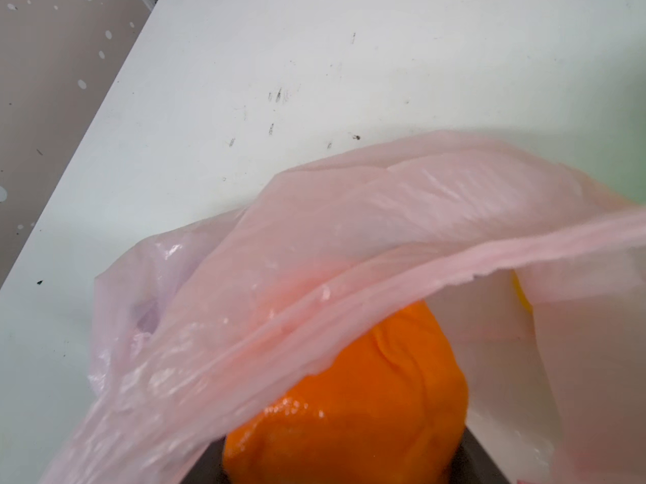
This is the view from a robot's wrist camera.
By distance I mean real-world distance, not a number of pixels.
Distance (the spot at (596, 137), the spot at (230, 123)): 303 mm.
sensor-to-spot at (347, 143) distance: 286 mm.
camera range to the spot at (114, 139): 389 mm.
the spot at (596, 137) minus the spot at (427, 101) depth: -55 mm.
